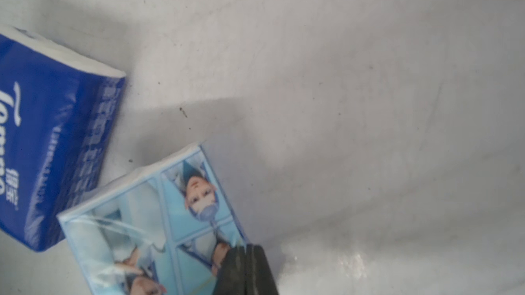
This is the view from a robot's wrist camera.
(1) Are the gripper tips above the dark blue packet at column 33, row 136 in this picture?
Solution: no
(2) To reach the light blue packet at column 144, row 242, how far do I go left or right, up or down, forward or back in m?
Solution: left: 0.032 m; up: 0.017 m; back: 0.006 m
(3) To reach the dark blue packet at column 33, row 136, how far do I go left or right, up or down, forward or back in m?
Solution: left: 0.080 m; up: 0.036 m; forward: 0.021 m
